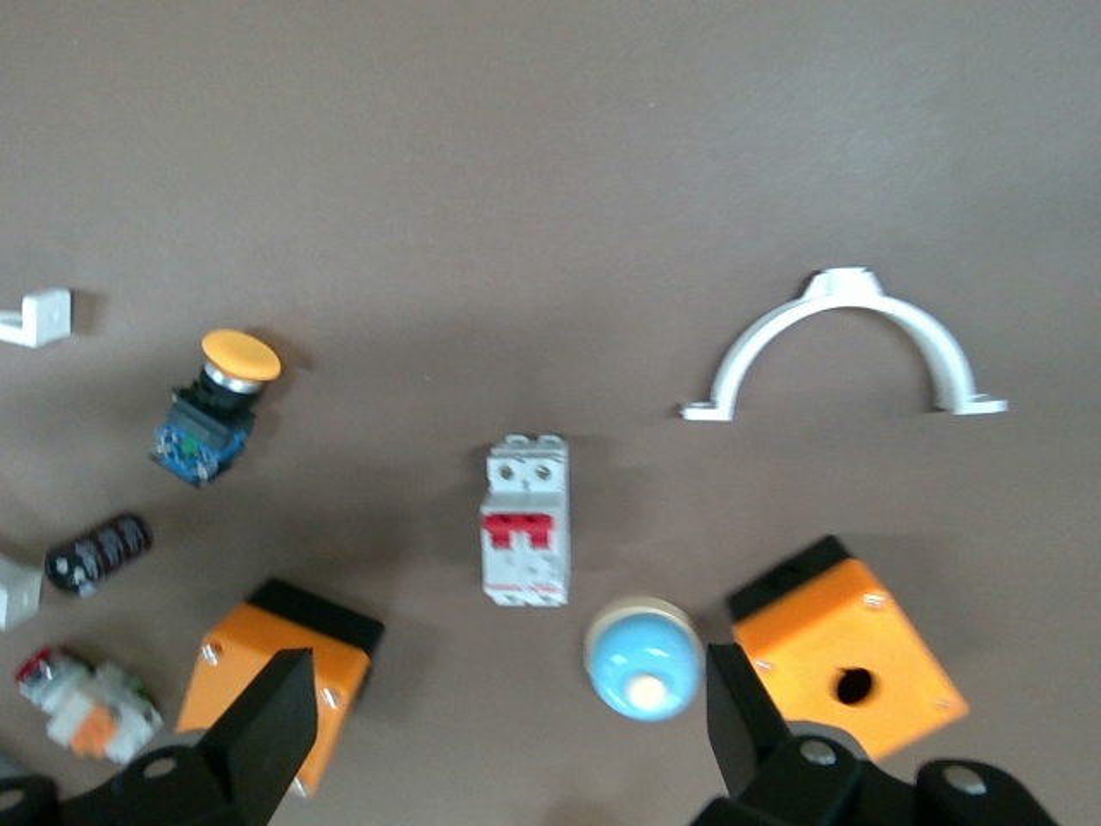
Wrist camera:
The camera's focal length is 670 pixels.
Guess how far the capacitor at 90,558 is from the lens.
355 millimeters

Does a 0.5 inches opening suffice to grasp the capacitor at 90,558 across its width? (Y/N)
N

